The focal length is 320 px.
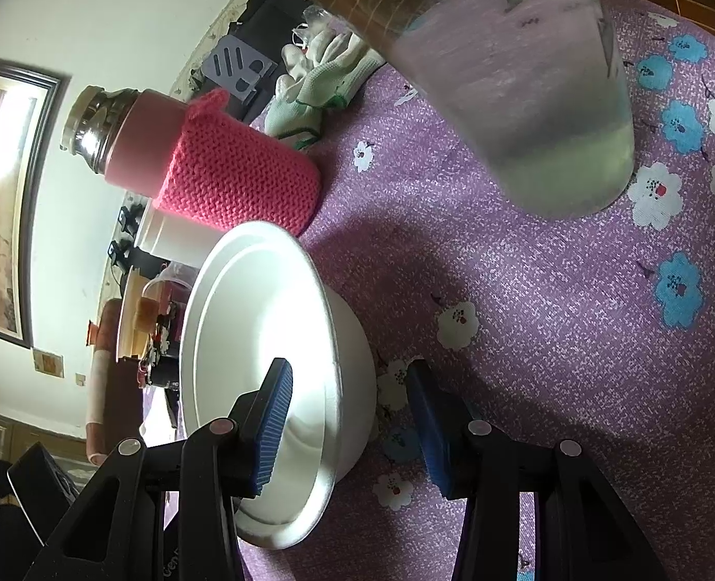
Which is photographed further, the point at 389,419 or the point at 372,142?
the point at 372,142

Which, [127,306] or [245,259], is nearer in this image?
[245,259]

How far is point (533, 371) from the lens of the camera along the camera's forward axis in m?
0.096

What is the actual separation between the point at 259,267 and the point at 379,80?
16.2 cm

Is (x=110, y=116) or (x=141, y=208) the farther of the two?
(x=141, y=208)

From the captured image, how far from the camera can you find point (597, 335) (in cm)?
8.2

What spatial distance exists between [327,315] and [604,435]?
99 millimetres

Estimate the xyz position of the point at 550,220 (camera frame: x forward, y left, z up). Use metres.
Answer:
(0.102, -0.073, 0.027)

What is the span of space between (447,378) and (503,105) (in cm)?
9.8

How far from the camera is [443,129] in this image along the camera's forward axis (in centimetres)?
14.9

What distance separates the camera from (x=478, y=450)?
6.7 cm

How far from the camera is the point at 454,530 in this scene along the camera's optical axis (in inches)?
3.73

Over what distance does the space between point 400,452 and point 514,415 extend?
2.11 inches

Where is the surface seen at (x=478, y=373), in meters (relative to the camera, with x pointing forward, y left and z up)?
(0.110, -0.046, -0.031)

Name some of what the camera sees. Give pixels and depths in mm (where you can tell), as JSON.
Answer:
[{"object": "glass jar", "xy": [532, 83]}, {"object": "white bowls", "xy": [259, 326], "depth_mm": 182}]

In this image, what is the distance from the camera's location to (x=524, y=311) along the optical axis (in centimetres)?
10.4

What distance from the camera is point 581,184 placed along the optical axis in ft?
0.262

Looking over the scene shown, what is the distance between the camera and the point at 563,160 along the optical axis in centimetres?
7.3
